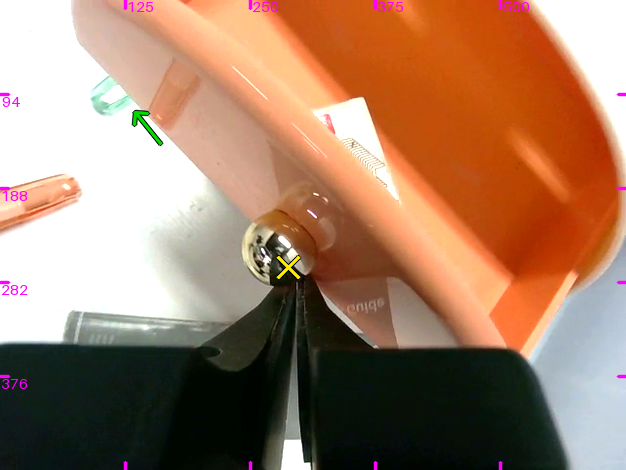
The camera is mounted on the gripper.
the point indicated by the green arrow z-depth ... 0.31 m.
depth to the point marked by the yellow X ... 0.12 m.
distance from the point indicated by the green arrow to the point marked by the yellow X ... 0.26 m.
